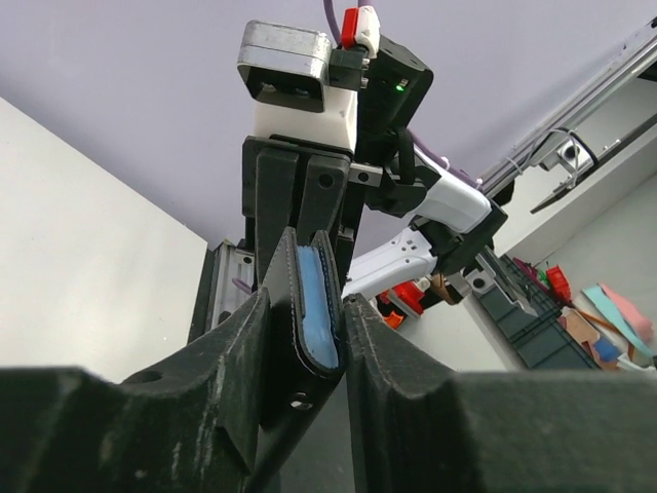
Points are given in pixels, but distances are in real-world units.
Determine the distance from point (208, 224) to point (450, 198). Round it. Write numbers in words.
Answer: Nineteen inches.
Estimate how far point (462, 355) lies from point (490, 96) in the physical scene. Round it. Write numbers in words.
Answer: Eighty-six inches.
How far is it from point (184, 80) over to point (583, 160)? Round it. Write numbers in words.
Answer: Twenty-five inches.
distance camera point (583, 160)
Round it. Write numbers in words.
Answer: Twenty-four inches.
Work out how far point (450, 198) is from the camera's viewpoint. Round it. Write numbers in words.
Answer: Eighteen inches.
